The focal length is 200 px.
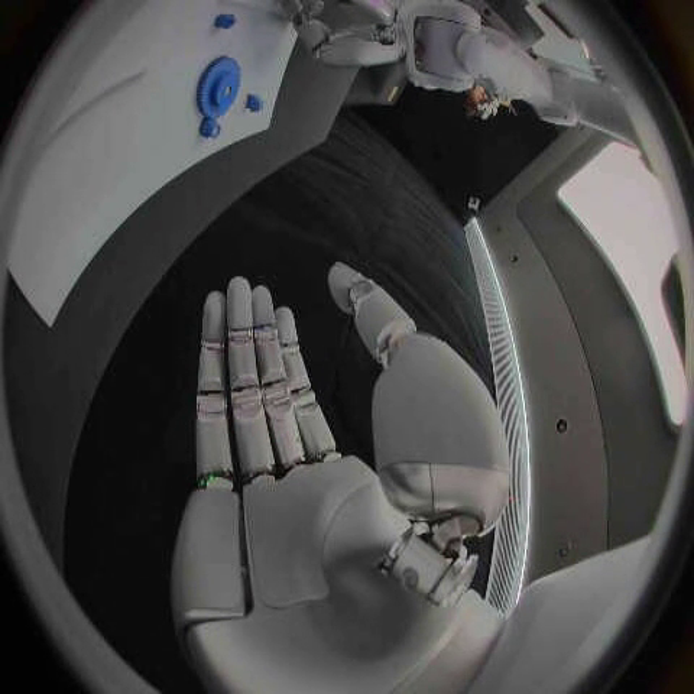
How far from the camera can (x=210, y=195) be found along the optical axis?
24.0 centimetres

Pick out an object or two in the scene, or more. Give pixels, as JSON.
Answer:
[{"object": "gear", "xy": [219, 86]}]

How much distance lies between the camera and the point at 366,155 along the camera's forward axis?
1.445m

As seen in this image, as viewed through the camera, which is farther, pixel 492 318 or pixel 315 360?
pixel 492 318

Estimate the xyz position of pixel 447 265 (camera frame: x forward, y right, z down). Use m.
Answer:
(1.480, 0.908, -0.563)

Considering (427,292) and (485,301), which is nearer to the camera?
(427,292)

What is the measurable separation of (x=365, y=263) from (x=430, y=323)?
463 mm

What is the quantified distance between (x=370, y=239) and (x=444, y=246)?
3.425ft

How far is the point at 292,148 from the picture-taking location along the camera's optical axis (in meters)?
0.412

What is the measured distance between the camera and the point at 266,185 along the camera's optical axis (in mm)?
765

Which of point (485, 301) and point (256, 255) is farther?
point (485, 301)

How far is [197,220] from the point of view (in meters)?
0.241

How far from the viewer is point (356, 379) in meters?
0.675

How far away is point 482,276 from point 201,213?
99.43 inches

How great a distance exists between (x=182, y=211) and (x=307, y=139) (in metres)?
0.445

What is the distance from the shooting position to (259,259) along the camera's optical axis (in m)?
0.643

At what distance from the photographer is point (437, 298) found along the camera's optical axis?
1182 millimetres

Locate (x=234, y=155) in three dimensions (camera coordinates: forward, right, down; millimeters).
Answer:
(235, -177, -255)
